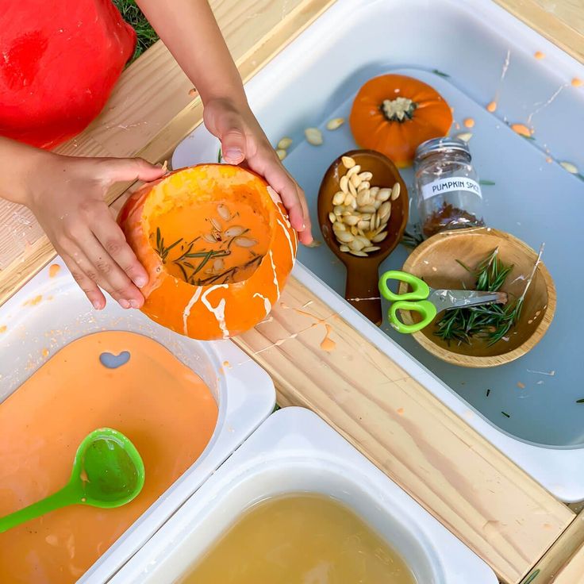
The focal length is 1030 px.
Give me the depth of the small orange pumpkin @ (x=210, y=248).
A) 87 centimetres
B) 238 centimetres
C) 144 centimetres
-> A) 87 centimetres
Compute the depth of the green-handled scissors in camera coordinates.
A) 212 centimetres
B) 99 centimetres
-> B) 99 centimetres
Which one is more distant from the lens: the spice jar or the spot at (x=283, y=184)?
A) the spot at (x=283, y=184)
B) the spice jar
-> B) the spice jar
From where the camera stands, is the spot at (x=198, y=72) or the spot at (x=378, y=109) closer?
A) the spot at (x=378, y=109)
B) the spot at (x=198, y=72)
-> B) the spot at (x=198, y=72)
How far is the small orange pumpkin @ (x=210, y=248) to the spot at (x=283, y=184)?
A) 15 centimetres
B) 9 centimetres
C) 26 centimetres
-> B) 9 centimetres
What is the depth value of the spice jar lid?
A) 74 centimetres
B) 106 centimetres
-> B) 106 centimetres
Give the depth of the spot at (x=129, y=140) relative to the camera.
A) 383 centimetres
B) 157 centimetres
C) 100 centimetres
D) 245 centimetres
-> C) 100 centimetres
